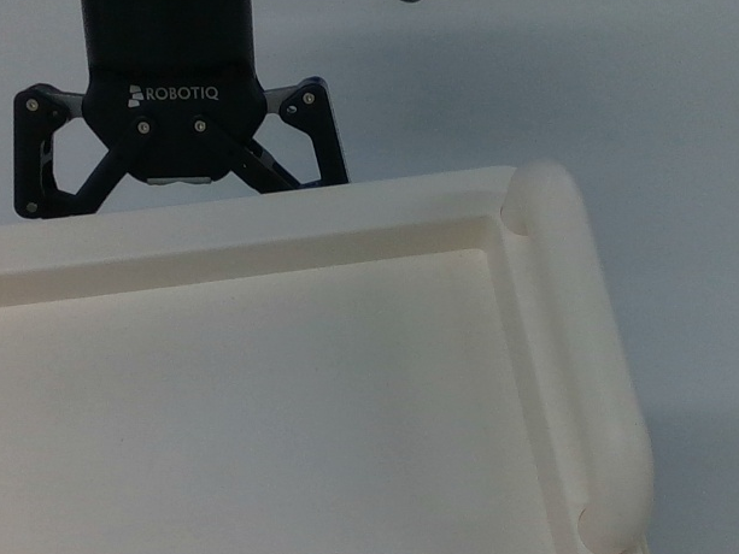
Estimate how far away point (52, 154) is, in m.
0.50
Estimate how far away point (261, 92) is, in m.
0.48
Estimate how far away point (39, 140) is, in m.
0.49
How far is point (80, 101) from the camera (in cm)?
48.8
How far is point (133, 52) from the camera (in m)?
0.45
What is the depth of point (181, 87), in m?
0.48
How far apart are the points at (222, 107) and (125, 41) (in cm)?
5.4
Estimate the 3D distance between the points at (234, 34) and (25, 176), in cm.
11.8
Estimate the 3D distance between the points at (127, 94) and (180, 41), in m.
0.05
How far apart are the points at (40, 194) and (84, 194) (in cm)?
2.0
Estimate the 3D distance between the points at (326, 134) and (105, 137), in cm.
10.0
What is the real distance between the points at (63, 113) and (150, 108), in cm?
4.2
